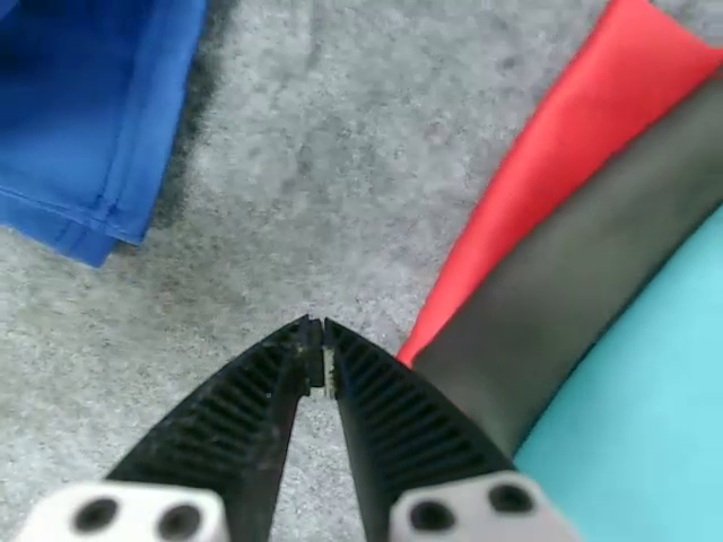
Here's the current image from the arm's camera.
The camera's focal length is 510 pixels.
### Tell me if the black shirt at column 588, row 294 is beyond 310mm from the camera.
no

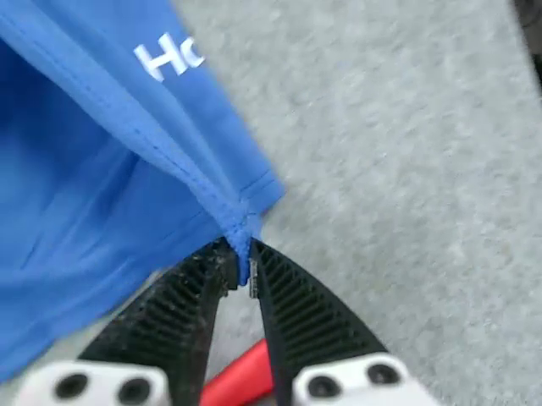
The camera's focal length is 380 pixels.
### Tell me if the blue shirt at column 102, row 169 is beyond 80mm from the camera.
yes

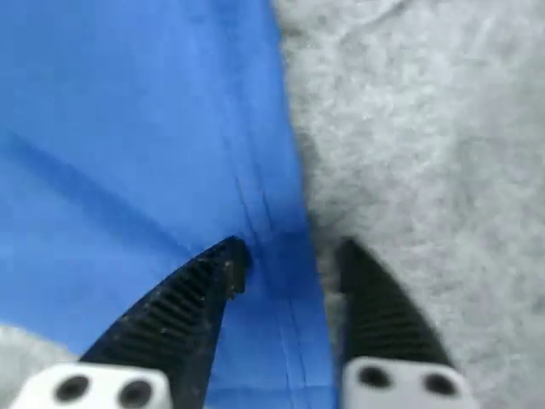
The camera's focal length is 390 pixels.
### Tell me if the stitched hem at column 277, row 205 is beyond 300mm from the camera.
no

